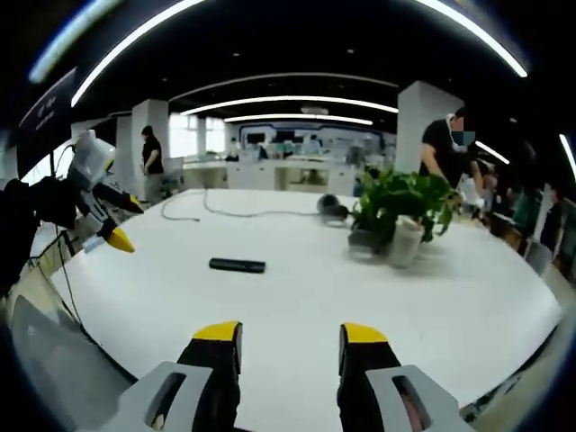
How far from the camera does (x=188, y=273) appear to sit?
0.432 m

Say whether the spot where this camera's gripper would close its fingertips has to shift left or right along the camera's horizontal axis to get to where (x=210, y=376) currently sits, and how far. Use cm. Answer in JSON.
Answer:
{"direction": "left", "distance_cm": 4.1}

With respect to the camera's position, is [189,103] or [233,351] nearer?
[233,351]

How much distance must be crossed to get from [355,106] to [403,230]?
19.075 ft

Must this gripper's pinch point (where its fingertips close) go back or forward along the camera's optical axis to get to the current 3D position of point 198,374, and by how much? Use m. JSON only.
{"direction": "back", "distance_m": 0.076}

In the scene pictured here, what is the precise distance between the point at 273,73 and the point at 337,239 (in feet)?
12.198

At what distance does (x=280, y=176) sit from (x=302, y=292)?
113.91 inches

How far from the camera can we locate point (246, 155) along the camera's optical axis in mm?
2888

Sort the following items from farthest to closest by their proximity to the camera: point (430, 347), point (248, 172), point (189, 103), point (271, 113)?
point (271, 113), point (189, 103), point (248, 172), point (430, 347)

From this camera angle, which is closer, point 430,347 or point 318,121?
point 430,347

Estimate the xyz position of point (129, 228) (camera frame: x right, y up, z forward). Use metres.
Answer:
(-0.743, 0.023, 0.657)

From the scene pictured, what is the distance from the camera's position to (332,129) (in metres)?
5.113

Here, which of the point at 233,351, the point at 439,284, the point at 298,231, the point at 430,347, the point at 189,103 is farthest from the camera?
the point at 189,103

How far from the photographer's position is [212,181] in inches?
138.57

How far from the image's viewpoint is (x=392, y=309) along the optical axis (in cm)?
34.1

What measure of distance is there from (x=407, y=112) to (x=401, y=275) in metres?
3.253

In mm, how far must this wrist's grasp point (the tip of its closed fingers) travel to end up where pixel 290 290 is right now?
285

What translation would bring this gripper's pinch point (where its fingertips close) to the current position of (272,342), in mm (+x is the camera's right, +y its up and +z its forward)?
(-39, -128, 155)

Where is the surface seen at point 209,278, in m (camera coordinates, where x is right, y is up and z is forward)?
(-0.192, -0.110, 0.423)

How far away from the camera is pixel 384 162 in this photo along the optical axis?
2.917 m

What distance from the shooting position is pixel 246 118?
17.010ft

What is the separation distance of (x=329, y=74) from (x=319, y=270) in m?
3.691

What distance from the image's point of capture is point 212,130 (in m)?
5.162

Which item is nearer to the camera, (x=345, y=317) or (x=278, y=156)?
(x=345, y=317)

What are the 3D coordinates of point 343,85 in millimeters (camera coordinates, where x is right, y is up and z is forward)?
(1169, 3186, 3063)

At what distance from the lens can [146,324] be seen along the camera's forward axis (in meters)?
0.268

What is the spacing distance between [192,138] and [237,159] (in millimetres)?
2765
